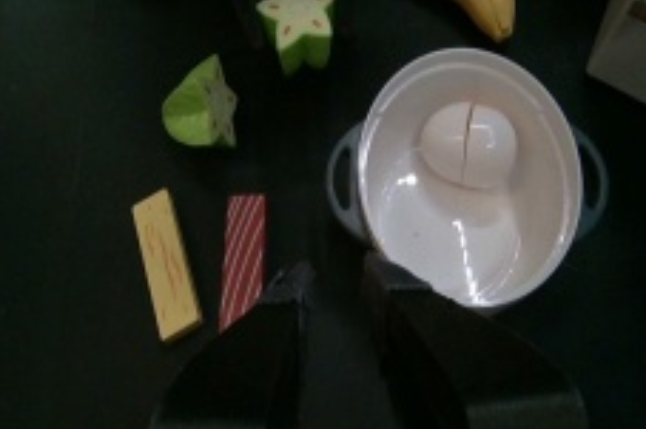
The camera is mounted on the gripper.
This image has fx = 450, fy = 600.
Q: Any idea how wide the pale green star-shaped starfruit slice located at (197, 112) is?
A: 4.5 centimetres
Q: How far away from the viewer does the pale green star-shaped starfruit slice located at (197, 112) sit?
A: 28.6 centimetres
